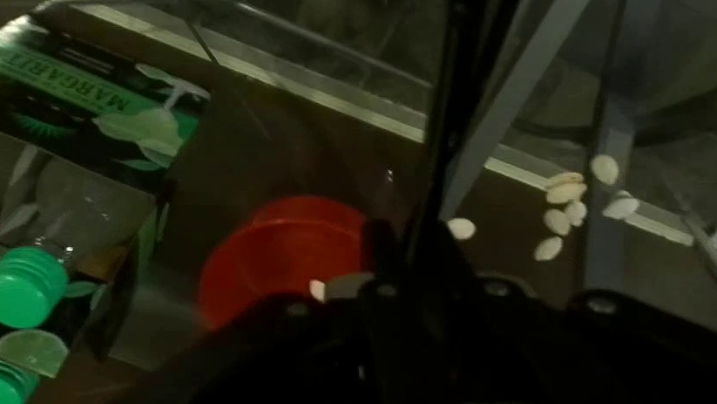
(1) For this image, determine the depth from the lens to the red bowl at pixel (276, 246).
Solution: Approx. 39.1cm.
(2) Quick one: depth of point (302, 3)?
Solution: Approx. 33.5cm.
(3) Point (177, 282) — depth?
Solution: Approx. 43.5cm.
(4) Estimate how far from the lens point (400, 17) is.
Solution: Approx. 34.0cm.
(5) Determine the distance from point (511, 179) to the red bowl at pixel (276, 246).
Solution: Approx. 14.5cm.
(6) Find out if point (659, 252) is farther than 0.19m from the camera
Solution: Yes.
